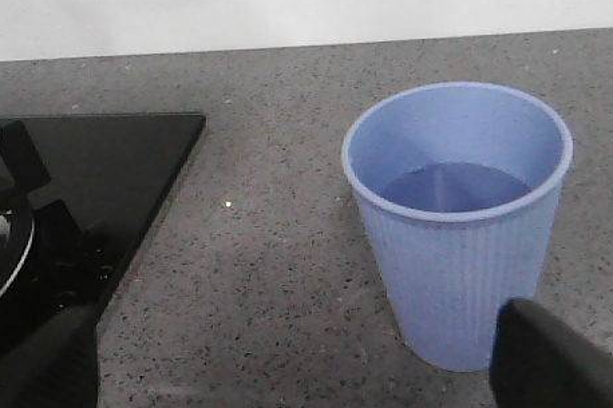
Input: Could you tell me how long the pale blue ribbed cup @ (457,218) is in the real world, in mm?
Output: 118
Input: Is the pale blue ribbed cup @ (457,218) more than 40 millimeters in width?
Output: yes
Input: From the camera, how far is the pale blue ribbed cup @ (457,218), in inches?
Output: 8.4
